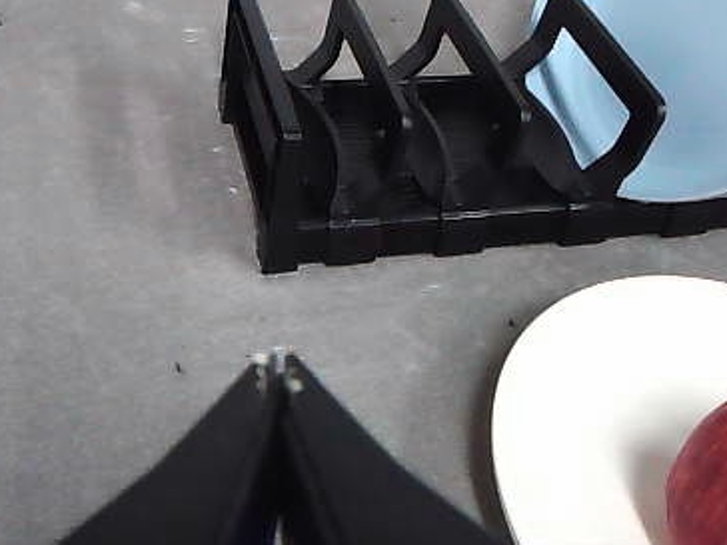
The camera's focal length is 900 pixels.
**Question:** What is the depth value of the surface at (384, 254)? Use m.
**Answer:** about 0.410m

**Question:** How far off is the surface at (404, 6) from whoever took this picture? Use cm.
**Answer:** about 56.4cm

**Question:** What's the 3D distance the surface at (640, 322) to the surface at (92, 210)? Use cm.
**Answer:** about 23.8cm

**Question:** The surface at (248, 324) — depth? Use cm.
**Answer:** about 37.1cm

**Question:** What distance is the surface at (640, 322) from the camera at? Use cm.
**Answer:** about 38.9cm

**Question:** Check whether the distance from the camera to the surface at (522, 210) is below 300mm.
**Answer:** no

